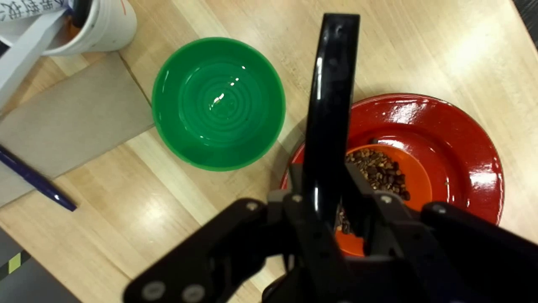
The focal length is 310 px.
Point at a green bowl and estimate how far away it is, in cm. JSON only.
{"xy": [219, 104], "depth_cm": 31.7}
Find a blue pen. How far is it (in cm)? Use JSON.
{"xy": [25, 171], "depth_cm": 32.0}
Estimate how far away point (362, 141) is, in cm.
34.4
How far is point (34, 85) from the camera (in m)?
0.312
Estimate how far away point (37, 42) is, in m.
0.182
